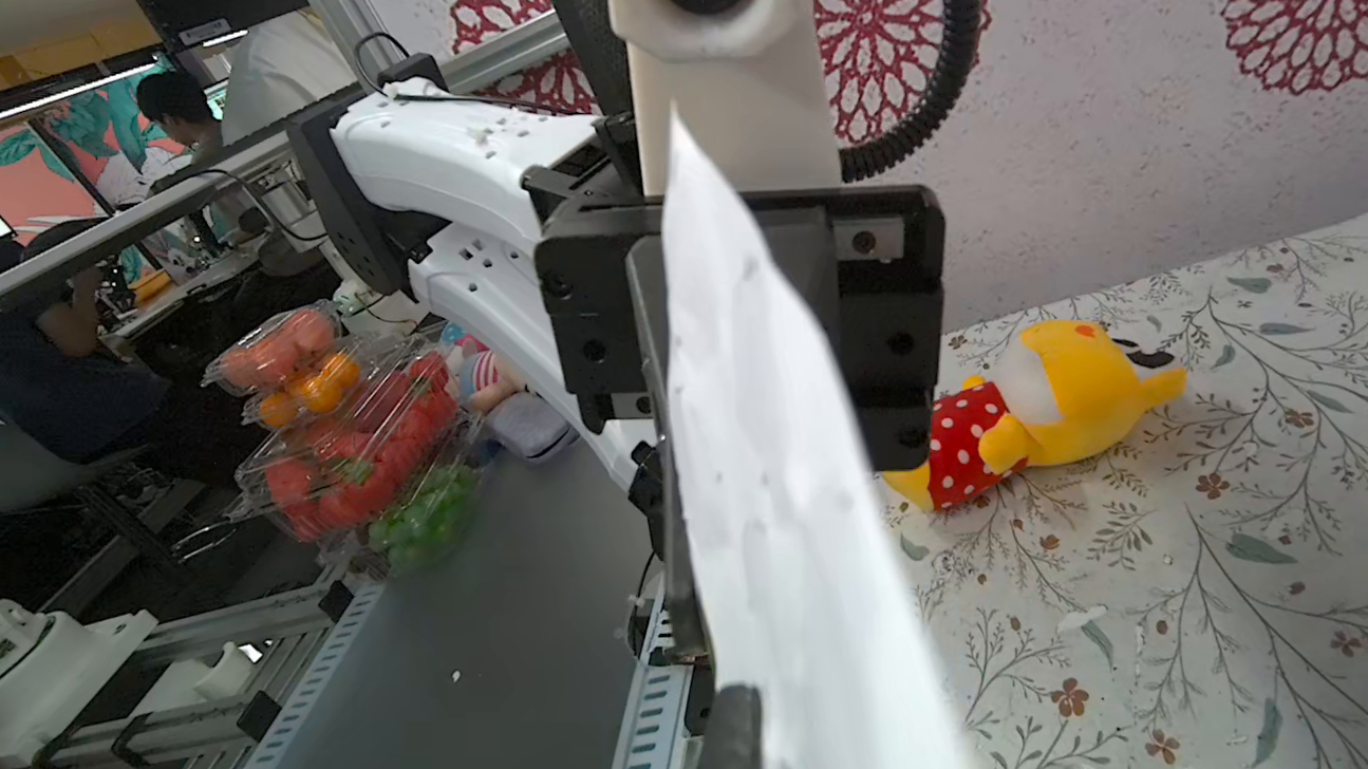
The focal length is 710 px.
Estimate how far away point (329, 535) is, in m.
0.69
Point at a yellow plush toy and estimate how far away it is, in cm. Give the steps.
Position in the image: (1070, 391)
Edge pixels: (913, 503), (1127, 343)
Size in the image = √((1127 − 913)² + (503 − 343)²) = 267 px
True size ≈ 17.4 cm
Depth = focal length × true size ÷ size in the image = 710 × 17.4 ÷ 267 = 46.3 cm
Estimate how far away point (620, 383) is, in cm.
18.6
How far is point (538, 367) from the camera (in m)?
0.44
